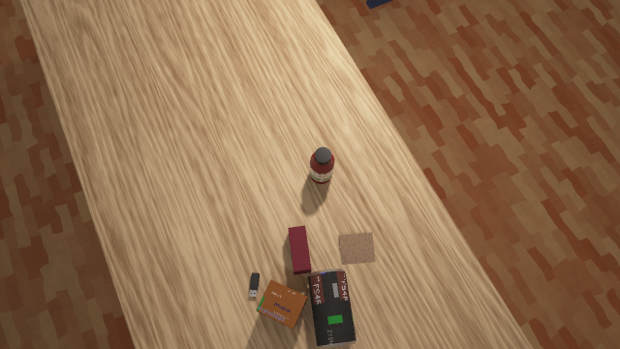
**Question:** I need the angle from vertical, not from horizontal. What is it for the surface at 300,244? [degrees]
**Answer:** 90 deg

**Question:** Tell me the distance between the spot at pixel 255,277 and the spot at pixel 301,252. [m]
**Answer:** 0.096 metres

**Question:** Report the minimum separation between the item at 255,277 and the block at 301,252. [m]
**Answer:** 0.061 metres

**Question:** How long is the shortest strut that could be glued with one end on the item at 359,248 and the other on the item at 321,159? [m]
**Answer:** 0.106 metres

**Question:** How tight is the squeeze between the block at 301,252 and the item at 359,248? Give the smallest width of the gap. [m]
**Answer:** 0.057 metres

